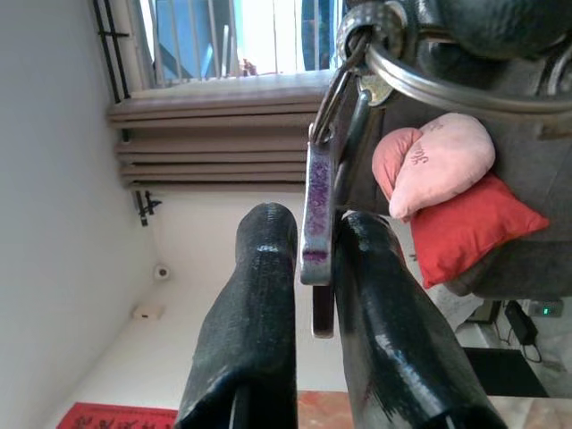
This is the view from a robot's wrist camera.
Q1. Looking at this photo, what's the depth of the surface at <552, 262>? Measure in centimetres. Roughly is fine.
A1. 86 centimetres

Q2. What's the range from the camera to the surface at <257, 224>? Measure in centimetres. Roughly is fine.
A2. 9 centimetres

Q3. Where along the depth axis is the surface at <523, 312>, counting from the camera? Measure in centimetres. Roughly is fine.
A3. 118 centimetres

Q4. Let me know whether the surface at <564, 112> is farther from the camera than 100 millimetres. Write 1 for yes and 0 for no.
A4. 0

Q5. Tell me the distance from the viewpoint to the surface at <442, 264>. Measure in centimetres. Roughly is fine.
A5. 88 centimetres

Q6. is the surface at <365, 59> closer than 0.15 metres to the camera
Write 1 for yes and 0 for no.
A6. 1

